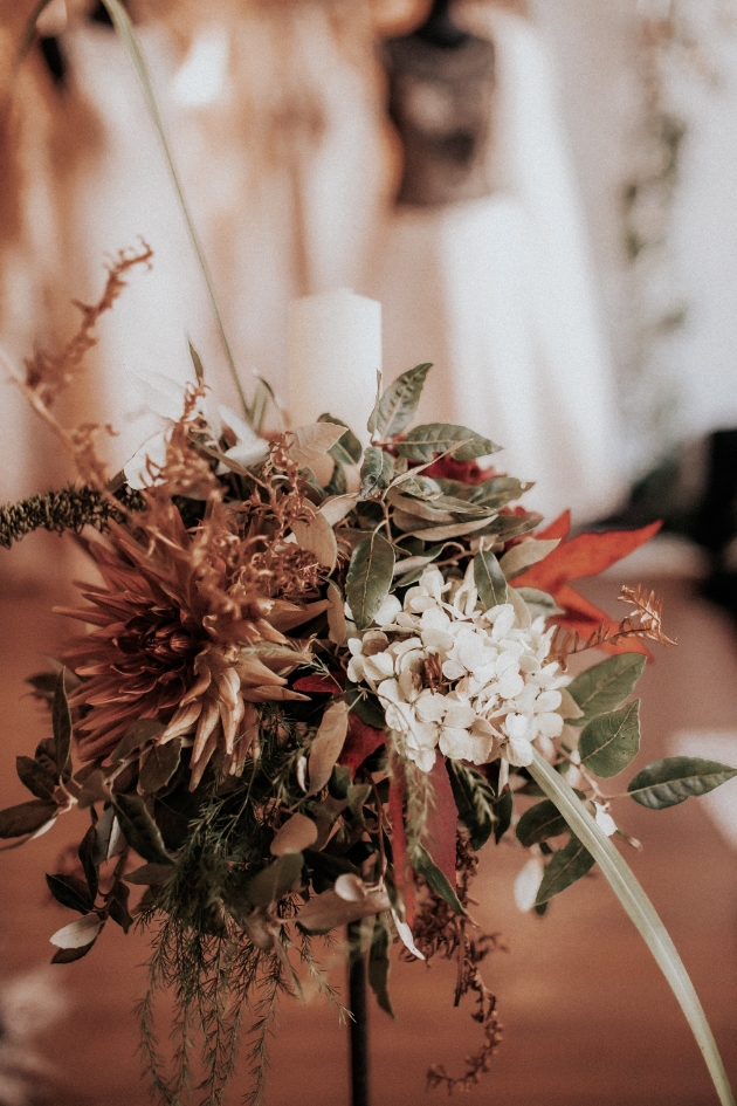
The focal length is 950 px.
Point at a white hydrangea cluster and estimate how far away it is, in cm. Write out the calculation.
Location: (460, 674)
Endpoints: (376, 625), (560, 730)
Size in pixels = sqrt((560 - 376)^2 + (730 - 625)^2) = 212 px
Real size ≈ 14.1 cm
Depth = focal length * real size / size in pixels = 950 * 14.1 / 212 = 63.2 cm
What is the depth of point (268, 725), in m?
0.644
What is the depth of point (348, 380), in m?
0.740
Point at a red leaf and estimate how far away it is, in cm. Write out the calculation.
Location: (401, 845)
Endpoints: (397, 767), (410, 927)
Size in pixels = sqrt((410 - 397)^2 + (927 - 767)^2) = 161 px
Real size ≈ 10.0 cm
Depth = focal length * real size / size in pixels = 950 * 10.0 / 161 = 59.0 cm
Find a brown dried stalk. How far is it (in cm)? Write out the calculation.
Location: (470, 954)
Endpoints: (459, 832), (470, 1087)
Size in pixels = sqrt((470 - 459)^2 + (1087 - 832)^2) = 255 px
Real size ≈ 19.0 cm
Depth = focal length * real size / size in pixels = 950 * 19.0 / 255 = 70.8 cm
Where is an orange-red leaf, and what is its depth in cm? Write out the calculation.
Location: (442, 822)
Endpoints: (439, 754), (452, 886)
Size in pixels = sqrt((452 - 439)^2 + (886 - 754)^2) = 133 px
Real size ≈ 8.4 cm
Depth = focal length * real size / size in pixels = 950 * 8.4 / 133 = 60.0 cm
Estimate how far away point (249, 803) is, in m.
0.649
